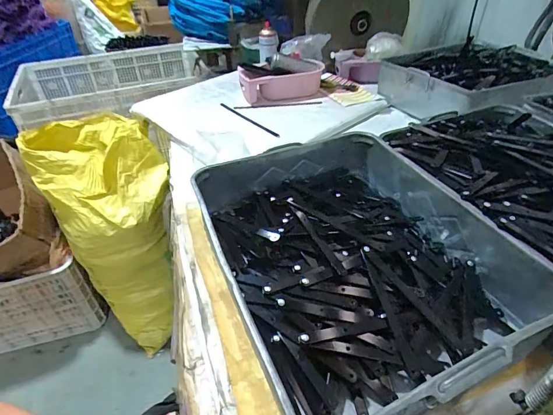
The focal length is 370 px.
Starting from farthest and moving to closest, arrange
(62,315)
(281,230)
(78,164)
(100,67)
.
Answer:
1. (100,67)
2. (62,315)
3. (78,164)
4. (281,230)

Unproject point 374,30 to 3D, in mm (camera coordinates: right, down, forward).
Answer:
(407, -732, 1507)

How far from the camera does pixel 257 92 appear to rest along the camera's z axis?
1267mm

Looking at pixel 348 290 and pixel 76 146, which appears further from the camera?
pixel 76 146

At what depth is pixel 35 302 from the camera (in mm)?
1328

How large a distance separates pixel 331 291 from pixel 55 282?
1.144 metres

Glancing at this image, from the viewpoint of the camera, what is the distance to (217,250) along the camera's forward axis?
526 millimetres

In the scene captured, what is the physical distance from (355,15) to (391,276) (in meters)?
1.173

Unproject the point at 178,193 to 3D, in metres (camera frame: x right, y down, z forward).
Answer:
(-0.312, -0.045, 1.157)

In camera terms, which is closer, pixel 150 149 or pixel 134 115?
pixel 150 149

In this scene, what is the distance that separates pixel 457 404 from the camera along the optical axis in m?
0.495

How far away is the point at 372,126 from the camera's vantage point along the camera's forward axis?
1.245 meters

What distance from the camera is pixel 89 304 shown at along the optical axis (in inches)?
56.00

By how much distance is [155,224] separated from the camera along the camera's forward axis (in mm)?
1167

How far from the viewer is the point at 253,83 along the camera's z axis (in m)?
1.208

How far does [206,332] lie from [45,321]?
3.777 ft

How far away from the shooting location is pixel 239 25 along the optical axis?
151.0 centimetres

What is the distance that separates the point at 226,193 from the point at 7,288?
100.4 centimetres

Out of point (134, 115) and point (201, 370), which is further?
point (134, 115)

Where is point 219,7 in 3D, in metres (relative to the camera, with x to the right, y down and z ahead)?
(-0.226, -0.799, 1.463)

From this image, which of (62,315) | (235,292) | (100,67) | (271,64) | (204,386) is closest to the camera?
(235,292)

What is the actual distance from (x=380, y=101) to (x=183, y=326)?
1.008m

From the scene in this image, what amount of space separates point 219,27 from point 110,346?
1.438 metres
